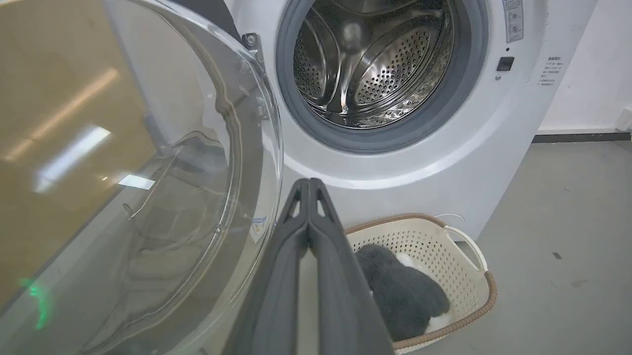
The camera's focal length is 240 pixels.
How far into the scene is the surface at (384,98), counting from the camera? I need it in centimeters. 77.5cm
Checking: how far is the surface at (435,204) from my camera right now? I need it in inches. 21.7in
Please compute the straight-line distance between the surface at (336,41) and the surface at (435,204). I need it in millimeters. 530mm
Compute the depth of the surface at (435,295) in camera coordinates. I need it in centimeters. 44.5cm
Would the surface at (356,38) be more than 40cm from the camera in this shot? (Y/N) Y
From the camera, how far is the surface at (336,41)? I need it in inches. 27.8in
